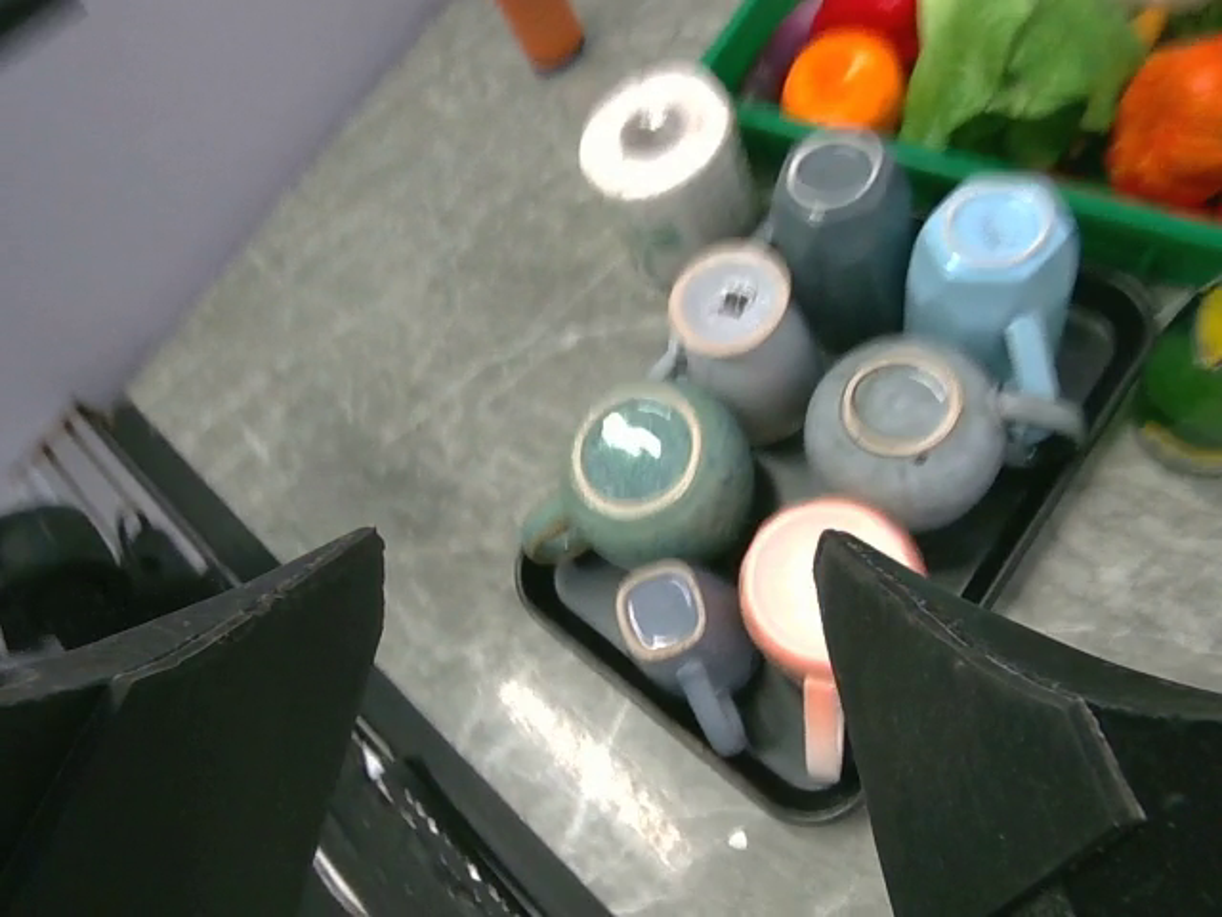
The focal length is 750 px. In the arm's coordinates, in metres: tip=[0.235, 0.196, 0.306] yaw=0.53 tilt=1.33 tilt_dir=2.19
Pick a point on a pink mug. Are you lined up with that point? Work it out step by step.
Pink mug: pixel (778, 593)
Where the gripper would land if it went straight down: (817, 708)
Gap right in the image: about 0.000 m
Gap up in the image: about 0.041 m
Image right, in the arm's axes = (cos(yaw), sin(yaw)) = (cos(0.53), sin(0.53)) = (0.863, 0.506)
Image up, in the arm's axes = (-sin(yaw), cos(yaw)) = (-0.506, 0.863)
Move = gap right * image right + gap up * image up = 0.000 * (0.863, 0.506) + 0.041 * (-0.506, 0.863) = (-0.021, 0.035) m
Goal = tip + move = (0.235, 0.196) + (-0.021, 0.035) = (0.214, 0.231) m
Length of the move = sqrt((-0.021)^2 + 0.035^2) = 0.041 m
Lined up (within 0.02 m)? 0.041 >= 0.02, so no
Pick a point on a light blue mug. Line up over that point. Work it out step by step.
Light blue mug: pixel (999, 249)
Where the gripper would land if it went straight down: (817, 708)
Gap right in the image: about 0.118 m
Gap up in the image: about 0.184 m
Image right, in the arm's axes = (cos(yaw), sin(yaw)) = (cos(0.53), sin(0.53)) = (0.863, 0.506)
Image up, in the arm's axes = (-sin(yaw), cos(yaw)) = (-0.506, 0.863)
Move = gap right * image right + gap up * image up = 0.118 * (0.863, 0.506) + 0.184 * (-0.506, 0.863) = (0.009, 0.218) m
Goal = tip + move = (0.235, 0.196) + (0.009, 0.218) = (0.244, 0.414) m
Length of the move = sqrt(0.009^2 + 0.218^2) = 0.218 m
Already lined up (within 0.02 m)? 0.218 >= 0.02, so no
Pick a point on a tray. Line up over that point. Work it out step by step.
Tray: pixel (974, 554)
Where the gripper would land if it went straight down: (817, 708)
Gap right in the image: about 0.091 m
Gap up in the image: about 0.074 m
Image right, in the arm's axes = (cos(yaw), sin(yaw)) = (cos(0.53), sin(0.53)) = (0.863, 0.506)
Image up, in the arm's axes = (-sin(yaw), cos(yaw)) = (-0.506, 0.863)
Move = gap right * image right + gap up * image up = 0.091 * (0.863, 0.506) + 0.074 * (-0.506, 0.863) = (0.041, 0.110) m
Goal = tip + move = (0.235, 0.196) + (0.041, 0.110) = (0.276, 0.306) m
Length of the move = sqrt(0.041^2 + 0.110^2) = 0.117 m
Already lined up (within 0.02 m)? 0.117 >= 0.02, so no
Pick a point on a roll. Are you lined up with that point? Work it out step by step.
Roll: pixel (659, 153)
Where the gripper would land if it went straight down: (817, 708)
Gap right in the image: about -0.047 m
Gap up in the image: about 0.315 m
Image right, in the arm's axes = (cos(yaw), sin(yaw)) = (cos(0.53), sin(0.53)) = (0.863, 0.506)
Image up, in the arm's axes = (-sin(yaw), cos(yaw)) = (-0.506, 0.863)
Move = gap right * image right + gap up * image up = -0.047 * (0.863, 0.506) + 0.315 * (-0.506, 0.863) = (-0.200, 0.248) m
Goal = tip + move = (0.235, 0.196) + (-0.200, 0.248) = (0.035, 0.444) m
Length of the move = sqrt((-0.200)^2 + 0.248^2) = 0.319 m
Lined up (within 0.02 m)? 0.319 >= 0.02, so no
